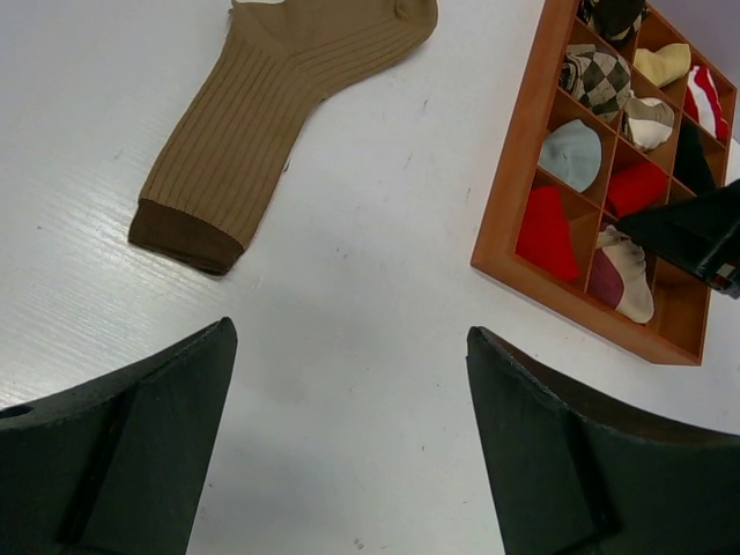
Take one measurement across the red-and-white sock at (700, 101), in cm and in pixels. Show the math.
Actual span ≈ 7.9 cm
Edges: (690, 69), (711, 135)
Span in pixels = √((711 − 690)² + (135 − 69)²) = 69 px
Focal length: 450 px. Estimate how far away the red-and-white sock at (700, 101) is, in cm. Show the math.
Distance = focal length × actual span / span in pixels = 450 × 7.9 / 69 = 51.5 cm
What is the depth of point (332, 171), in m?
0.355
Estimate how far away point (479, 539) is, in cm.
37.1
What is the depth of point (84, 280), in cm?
27.7
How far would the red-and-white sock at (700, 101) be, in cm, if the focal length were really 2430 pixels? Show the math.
Distance = focal length × actual span / span in pixels = 2430 × 7.9 / 69 = 278.2 cm
